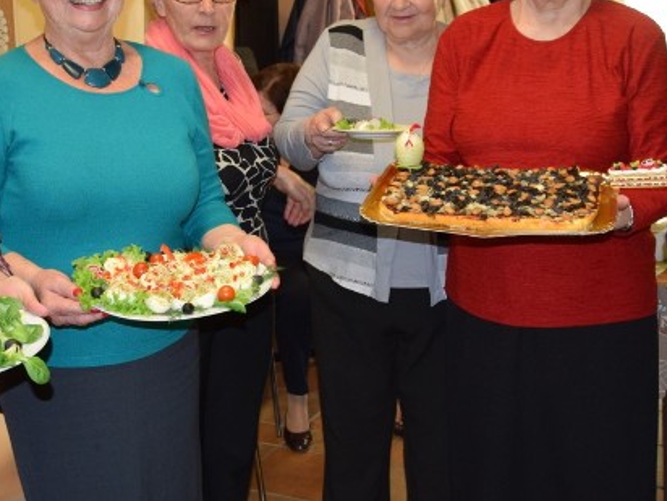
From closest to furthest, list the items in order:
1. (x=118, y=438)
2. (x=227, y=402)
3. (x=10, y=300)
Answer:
(x=10, y=300) < (x=118, y=438) < (x=227, y=402)

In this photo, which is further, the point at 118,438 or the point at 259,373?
the point at 259,373

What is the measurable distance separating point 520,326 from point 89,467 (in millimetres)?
940

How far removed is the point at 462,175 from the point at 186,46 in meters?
0.82

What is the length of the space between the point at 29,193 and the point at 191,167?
34 cm

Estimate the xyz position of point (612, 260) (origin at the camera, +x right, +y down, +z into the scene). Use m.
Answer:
(0.58, 0.02, 2.22)

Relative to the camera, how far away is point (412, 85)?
2.63 metres

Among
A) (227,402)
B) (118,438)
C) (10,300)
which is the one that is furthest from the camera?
(227,402)

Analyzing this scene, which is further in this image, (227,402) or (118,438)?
(227,402)

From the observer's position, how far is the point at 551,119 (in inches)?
87.3

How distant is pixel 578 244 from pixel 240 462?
1.03 meters

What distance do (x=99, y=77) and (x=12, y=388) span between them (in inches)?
24.5

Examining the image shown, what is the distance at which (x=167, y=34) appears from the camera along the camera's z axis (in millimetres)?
2627

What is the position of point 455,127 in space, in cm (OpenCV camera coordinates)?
(27, -27, 232)

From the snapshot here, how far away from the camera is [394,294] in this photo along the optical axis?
8.62ft

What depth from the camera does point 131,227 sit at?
201cm

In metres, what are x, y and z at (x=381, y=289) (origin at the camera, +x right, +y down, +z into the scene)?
(0.12, 0.10, 2.61)

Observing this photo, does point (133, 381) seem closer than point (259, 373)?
Yes

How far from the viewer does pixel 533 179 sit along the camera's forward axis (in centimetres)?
215

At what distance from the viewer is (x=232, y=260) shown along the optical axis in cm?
205

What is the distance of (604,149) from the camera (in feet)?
7.29

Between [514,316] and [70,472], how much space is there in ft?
3.18

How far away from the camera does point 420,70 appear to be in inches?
104
